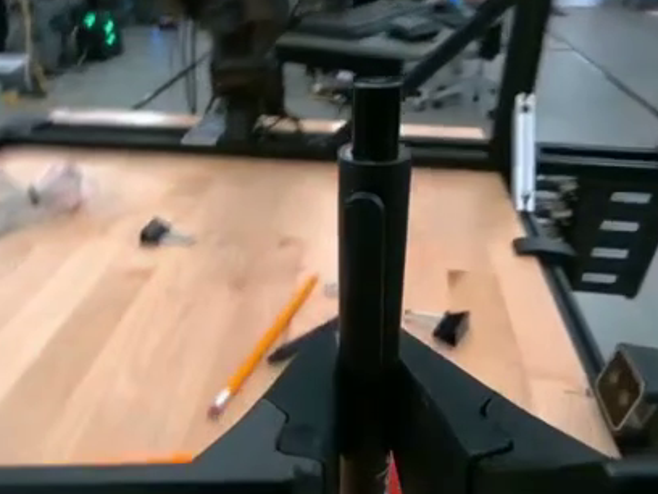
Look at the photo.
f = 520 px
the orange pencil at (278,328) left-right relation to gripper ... Left
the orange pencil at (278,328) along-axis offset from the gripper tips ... 28.6 centimeters
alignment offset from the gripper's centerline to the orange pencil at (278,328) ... Left by 3.4 centimeters / down by 14.7 centimeters
